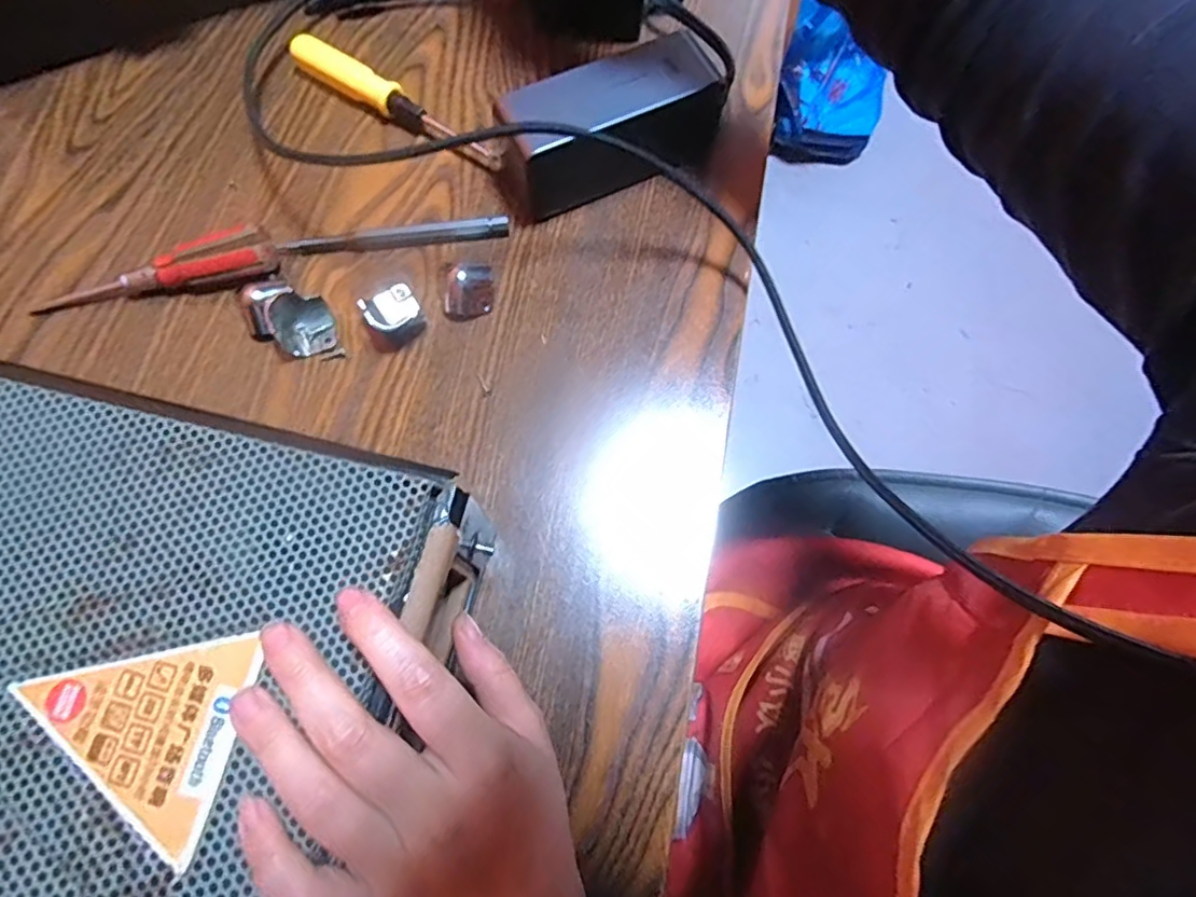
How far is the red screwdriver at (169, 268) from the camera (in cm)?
34.0
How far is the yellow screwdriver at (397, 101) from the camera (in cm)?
38.8
